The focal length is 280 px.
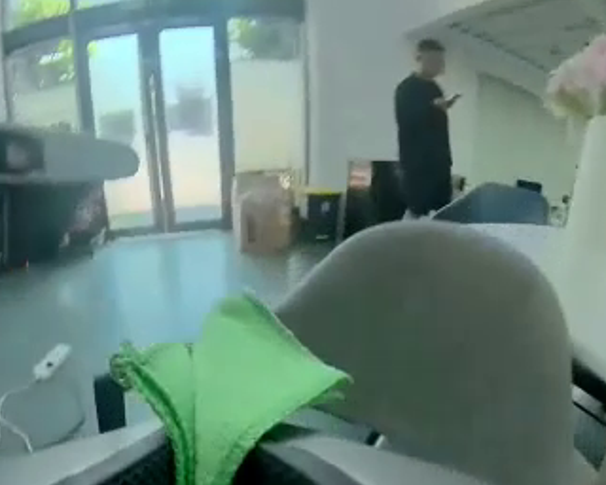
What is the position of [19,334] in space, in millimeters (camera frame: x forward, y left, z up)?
(1035, 1576, -502)

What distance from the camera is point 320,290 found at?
36.9 cm

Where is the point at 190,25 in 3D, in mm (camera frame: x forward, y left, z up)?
(2570, 1027, 2385)

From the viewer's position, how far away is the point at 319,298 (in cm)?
36.9

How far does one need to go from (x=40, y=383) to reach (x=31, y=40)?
3.575m

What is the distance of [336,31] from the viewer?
9.536ft

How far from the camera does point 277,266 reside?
7.826ft

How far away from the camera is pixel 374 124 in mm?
3334

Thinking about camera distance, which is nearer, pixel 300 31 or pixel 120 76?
pixel 120 76

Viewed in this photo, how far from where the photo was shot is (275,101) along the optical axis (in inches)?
123.58

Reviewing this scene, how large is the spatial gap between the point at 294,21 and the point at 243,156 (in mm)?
1680

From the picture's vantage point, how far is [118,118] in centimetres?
256.2

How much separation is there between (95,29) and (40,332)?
3.131 meters

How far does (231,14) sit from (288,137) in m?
1.511

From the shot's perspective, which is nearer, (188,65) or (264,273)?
(264,273)

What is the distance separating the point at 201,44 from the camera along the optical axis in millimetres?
2680

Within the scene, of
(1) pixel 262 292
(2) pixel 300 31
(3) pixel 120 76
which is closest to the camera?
(1) pixel 262 292
